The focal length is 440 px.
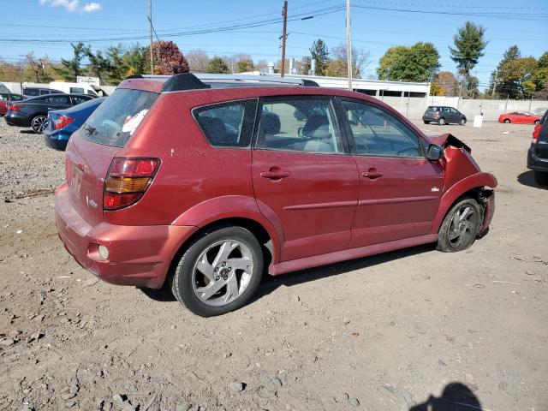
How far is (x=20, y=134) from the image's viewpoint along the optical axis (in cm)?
1466

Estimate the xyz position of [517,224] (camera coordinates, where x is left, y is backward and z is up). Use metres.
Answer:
(-3.49, -6.29, -0.28)

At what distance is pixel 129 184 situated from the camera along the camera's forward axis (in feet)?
9.42

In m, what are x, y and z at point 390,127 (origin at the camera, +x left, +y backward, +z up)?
(-1.11, -4.20, 0.75)

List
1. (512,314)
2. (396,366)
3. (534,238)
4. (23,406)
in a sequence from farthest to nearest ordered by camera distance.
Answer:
(534,238) → (512,314) → (396,366) → (23,406)

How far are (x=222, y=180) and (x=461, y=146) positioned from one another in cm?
298

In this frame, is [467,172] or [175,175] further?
[467,172]

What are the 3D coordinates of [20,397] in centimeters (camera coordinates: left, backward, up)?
(140, -244, -107)

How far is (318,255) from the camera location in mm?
3797

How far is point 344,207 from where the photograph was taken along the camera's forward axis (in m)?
3.78

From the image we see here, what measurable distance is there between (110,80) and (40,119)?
4866 cm

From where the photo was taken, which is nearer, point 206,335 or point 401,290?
point 206,335

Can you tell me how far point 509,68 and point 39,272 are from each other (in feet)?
292

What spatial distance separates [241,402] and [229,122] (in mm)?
1897

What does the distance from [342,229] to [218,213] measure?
1.26 meters

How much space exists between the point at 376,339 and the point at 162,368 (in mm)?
1514

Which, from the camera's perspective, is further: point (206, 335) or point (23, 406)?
point (206, 335)

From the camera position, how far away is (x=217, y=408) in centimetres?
245

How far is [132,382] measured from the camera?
103 inches

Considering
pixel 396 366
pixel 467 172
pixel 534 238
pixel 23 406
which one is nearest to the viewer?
pixel 23 406

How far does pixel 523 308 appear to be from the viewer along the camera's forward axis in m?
3.77

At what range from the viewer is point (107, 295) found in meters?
3.65

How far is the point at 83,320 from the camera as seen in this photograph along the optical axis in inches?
129
